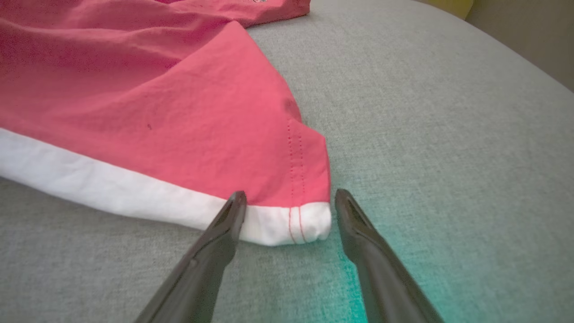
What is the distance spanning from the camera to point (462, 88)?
0.17 meters

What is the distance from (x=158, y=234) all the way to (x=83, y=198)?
3.9cm

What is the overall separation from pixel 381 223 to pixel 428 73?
0.14m

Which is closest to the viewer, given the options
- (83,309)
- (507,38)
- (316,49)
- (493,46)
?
(83,309)

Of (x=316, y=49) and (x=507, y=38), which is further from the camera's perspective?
(x=507, y=38)

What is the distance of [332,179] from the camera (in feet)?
0.39

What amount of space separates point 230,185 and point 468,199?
4.94 inches

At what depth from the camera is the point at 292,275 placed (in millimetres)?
95

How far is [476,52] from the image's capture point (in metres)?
0.21

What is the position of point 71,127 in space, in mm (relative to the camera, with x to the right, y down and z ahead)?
(-118, -28, 117)

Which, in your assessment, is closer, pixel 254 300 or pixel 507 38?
pixel 254 300

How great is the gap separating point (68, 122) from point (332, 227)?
6.06 inches

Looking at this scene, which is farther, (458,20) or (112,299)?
(458,20)

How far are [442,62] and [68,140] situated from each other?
0.899 ft

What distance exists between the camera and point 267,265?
0.317 feet

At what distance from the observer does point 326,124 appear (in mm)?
138

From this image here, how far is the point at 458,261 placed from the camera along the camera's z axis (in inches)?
3.94

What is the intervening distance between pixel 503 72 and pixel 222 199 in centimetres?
26.2

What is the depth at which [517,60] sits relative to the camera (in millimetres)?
213

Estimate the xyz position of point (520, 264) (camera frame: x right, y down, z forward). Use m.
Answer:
(0.111, 0.041, 0.099)

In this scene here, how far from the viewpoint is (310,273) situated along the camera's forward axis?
0.314ft

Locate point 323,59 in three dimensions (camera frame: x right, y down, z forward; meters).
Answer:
(0.030, -0.098, 0.179)

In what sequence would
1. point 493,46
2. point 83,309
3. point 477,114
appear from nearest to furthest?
point 83,309
point 477,114
point 493,46
